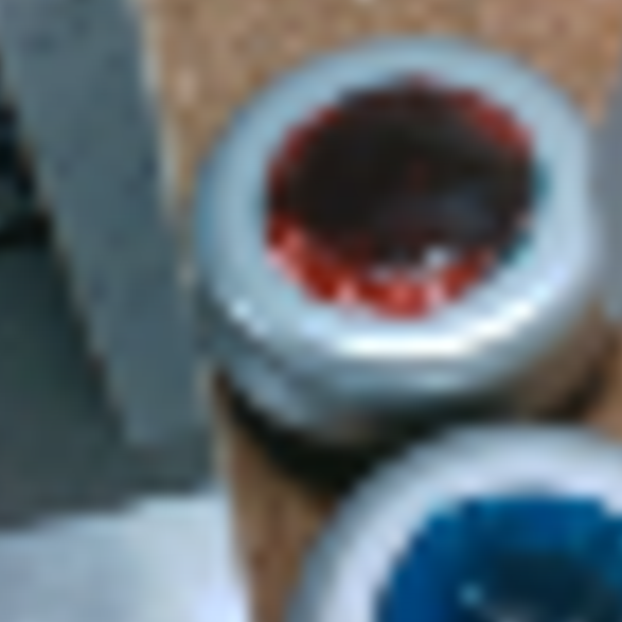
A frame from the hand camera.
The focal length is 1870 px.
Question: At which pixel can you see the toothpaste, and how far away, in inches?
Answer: no toothpaste in view

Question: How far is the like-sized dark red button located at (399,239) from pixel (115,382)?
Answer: 54.4 in

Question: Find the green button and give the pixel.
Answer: not in view

